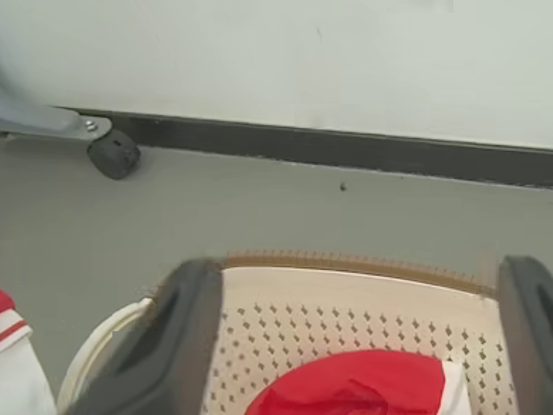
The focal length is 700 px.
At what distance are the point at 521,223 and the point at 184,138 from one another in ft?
1.428

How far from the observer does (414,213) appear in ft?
2.308

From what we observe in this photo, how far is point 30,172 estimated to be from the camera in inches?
37.29

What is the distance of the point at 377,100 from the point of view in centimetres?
71.7

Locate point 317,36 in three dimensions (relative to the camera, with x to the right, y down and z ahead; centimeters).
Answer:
(4.4, -17.1, 70.2)

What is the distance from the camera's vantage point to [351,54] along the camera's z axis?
27.49 inches

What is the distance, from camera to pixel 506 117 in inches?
25.93

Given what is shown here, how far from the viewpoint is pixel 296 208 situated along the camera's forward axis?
2.489ft

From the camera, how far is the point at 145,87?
86.3 centimetres

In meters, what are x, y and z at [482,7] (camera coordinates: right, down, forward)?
(0.184, -0.178, 0.600)

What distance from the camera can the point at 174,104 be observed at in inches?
33.93

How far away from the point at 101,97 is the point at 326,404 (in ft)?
1.801

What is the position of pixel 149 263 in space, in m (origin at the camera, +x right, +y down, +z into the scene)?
(-0.131, 0.061, 0.751)

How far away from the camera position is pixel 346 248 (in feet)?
2.275
